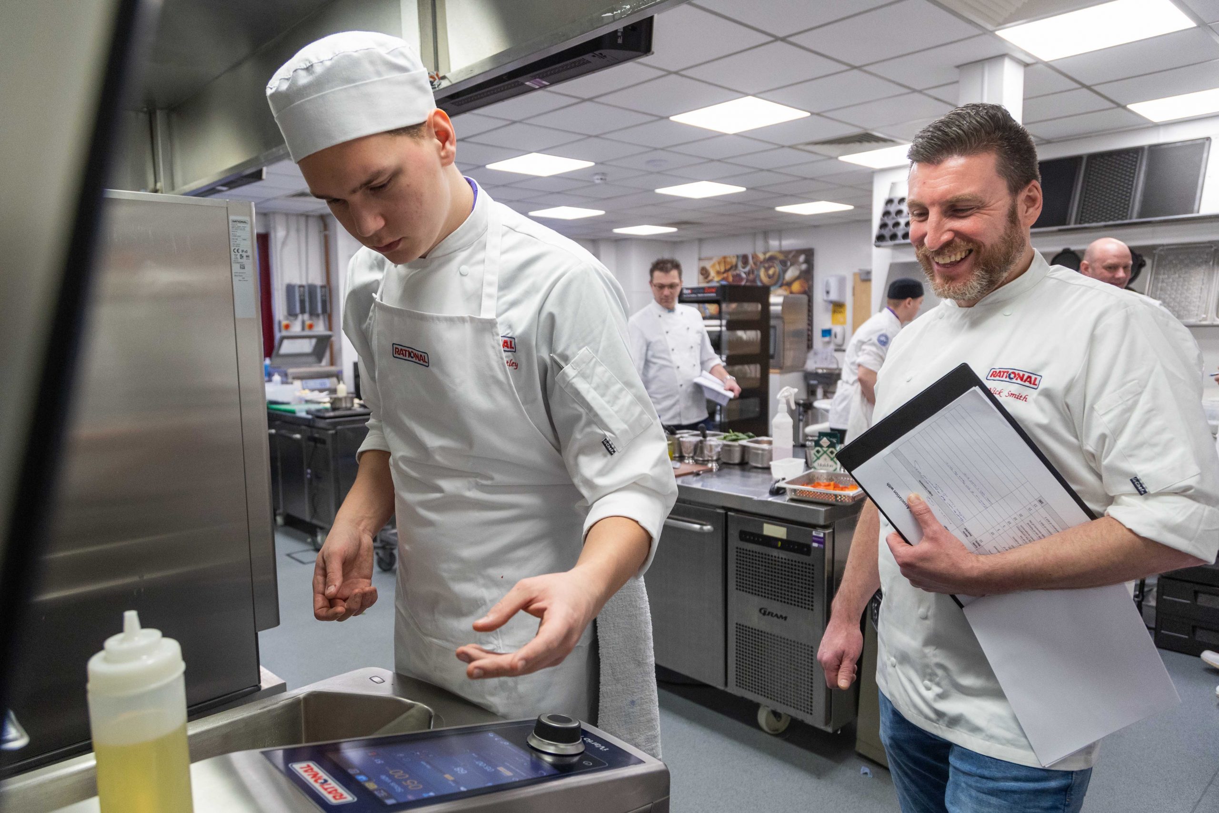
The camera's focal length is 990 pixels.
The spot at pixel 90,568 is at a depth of 1.51 m.
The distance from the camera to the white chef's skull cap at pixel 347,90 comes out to 1.08 m.
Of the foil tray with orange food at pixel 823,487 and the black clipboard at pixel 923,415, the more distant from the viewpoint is the foil tray with orange food.
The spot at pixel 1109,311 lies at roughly 1.31 m from the camera.
